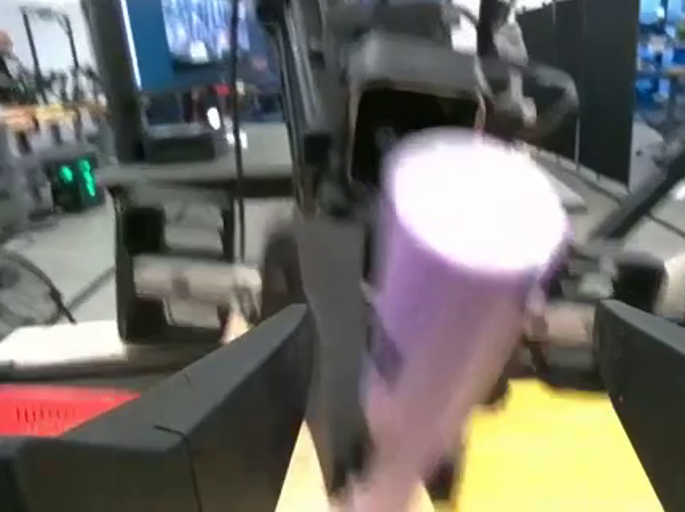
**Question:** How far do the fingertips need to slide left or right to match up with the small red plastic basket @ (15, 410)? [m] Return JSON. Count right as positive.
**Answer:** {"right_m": -0.309}

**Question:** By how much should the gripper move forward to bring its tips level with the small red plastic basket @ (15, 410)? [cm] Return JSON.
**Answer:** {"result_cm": 22.6}

